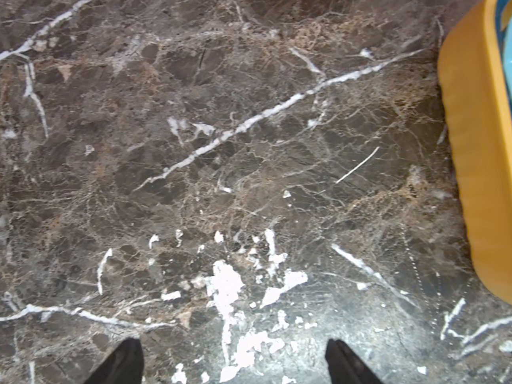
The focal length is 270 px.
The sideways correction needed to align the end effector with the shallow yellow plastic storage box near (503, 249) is 0.178 metres right.
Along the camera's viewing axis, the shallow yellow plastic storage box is 0.174 metres out.
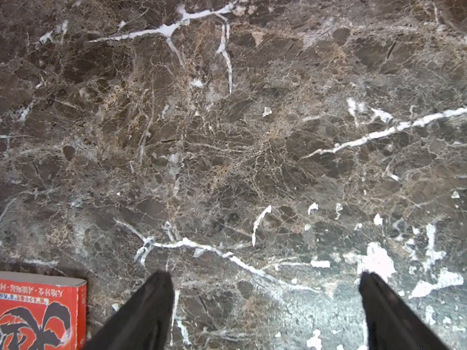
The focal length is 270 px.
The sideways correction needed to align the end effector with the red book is 0.264 metres left.
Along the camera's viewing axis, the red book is 0.292 metres out.
